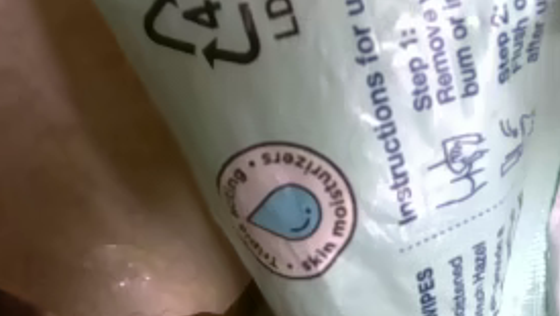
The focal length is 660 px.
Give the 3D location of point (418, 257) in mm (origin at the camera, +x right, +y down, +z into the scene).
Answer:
(16, 11, 73)

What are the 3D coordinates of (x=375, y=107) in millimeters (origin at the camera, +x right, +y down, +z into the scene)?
(10, -5, 68)

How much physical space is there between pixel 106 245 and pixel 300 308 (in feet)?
0.12

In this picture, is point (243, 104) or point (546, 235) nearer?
point (243, 104)

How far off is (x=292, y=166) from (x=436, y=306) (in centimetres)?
2.5

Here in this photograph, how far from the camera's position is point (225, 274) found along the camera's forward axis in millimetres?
98

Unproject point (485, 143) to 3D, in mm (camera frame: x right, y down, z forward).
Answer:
(24, -2, 74)

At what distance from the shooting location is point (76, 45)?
9.3 centimetres

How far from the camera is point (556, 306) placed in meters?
0.10

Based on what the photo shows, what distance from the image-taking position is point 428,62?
2.73 inches

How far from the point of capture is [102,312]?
0.10 m

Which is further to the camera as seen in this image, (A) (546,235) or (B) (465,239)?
(A) (546,235)

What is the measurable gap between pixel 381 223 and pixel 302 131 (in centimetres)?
1.3

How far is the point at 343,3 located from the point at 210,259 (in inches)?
1.82

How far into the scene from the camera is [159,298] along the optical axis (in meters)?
0.10

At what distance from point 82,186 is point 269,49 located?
0.137ft

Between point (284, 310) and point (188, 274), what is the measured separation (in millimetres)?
30

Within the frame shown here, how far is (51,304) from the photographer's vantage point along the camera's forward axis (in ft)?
0.33

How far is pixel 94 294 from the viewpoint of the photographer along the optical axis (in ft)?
0.33

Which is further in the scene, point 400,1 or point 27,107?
point 27,107

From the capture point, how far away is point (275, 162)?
68 millimetres
